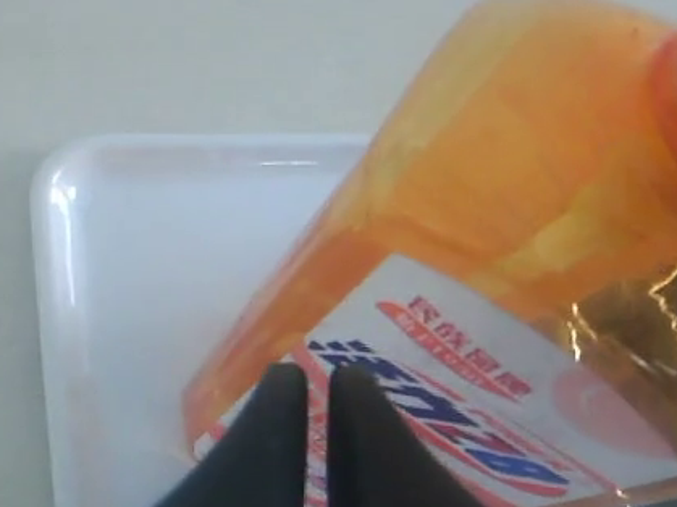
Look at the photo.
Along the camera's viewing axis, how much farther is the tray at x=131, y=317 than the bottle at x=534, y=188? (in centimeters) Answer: 18.4 centimetres
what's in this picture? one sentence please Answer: a clear orange container with a white, red and blue label is tilted over a white tray, with dark gripper fingers at the bottom edge.
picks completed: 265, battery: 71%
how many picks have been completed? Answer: 265 picks have been completed.
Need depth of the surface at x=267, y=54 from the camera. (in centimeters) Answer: 40.6 centimetres
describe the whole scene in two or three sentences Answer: a shiny white tray with rounded corners sits on a pale surface. a see-through orange container with a printed label leans across it from the right. two dark, blurry gripper fingers poke up from the bottom of the view.
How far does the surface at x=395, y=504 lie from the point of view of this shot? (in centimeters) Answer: 7.9 centimetres
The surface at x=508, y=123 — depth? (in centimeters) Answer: 13.8 centimetres
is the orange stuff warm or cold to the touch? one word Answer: unknown
